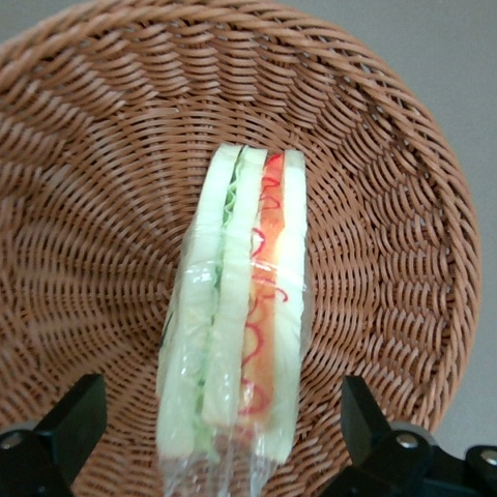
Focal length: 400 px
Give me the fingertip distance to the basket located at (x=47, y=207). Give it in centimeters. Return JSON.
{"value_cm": 14.8}
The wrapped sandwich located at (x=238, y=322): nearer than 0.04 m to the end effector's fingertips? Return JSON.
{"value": true}
